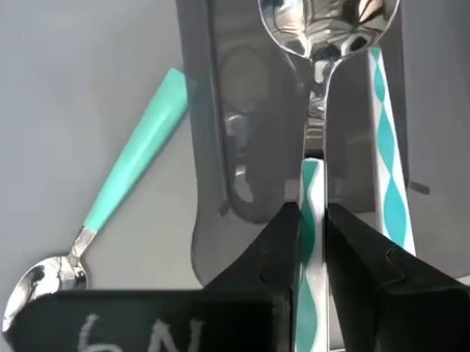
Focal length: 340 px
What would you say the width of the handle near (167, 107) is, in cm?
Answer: 1.8 centimetres.
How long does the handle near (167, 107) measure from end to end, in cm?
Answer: 10.9 centimetres.
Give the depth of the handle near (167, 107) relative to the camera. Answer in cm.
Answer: 19.9 centimetres.
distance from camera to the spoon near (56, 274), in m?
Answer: 0.208 metres.
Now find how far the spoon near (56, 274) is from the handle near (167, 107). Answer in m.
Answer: 0.127 metres.
